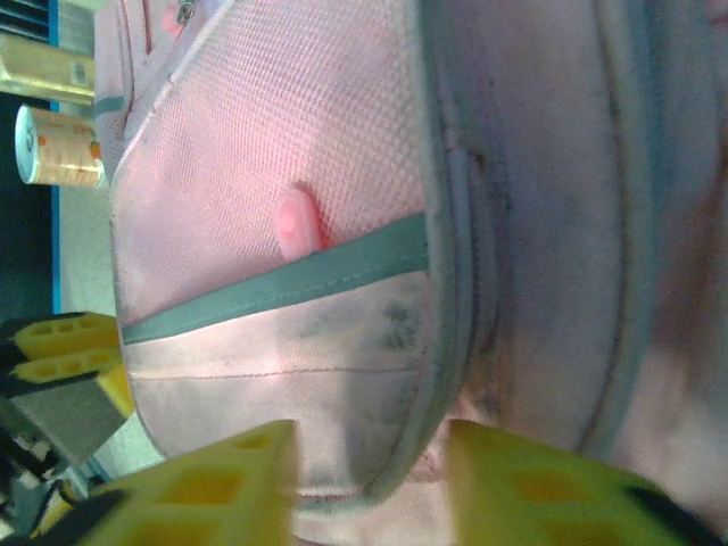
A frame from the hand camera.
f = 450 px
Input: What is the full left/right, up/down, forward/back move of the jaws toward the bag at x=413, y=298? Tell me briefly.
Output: About 0.009 metres right, 0.026 metres up and 0.016 metres forward.
